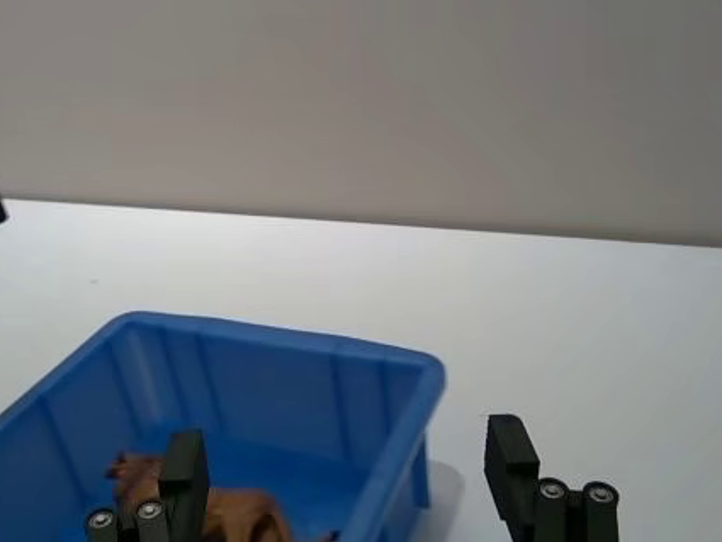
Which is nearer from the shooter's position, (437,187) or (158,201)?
(437,187)

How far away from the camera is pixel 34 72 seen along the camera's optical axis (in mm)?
643

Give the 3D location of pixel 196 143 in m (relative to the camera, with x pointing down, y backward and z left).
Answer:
(-0.121, -0.625, 0.156)

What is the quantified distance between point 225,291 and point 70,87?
11.61 inches

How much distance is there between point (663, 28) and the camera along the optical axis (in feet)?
1.487

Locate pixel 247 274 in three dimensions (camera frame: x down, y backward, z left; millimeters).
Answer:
(3, -533, 91)

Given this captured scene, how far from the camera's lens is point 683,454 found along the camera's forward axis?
33.2 centimetres

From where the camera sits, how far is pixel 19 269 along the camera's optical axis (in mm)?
574

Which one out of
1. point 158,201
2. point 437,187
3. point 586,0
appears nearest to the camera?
point 586,0

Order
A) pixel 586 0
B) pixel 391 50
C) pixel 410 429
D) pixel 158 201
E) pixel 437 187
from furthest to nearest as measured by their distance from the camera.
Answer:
pixel 158 201 > pixel 437 187 > pixel 391 50 > pixel 586 0 > pixel 410 429

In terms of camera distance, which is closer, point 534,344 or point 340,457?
point 340,457

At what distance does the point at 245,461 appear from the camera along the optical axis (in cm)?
34.6

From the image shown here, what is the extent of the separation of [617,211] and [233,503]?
37.6cm

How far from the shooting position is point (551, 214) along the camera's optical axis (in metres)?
0.545

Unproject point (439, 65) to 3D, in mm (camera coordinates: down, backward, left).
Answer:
(-158, -515, -59)

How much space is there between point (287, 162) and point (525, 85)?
0.711 feet

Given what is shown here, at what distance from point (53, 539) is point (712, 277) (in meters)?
0.436

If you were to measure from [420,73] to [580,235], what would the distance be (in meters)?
0.181

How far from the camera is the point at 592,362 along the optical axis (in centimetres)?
39.9

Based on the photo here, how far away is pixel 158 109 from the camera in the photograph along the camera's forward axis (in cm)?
61.8

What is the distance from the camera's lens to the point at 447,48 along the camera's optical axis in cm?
50.7

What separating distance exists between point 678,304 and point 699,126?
131 mm

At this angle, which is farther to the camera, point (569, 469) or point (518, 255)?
point (518, 255)
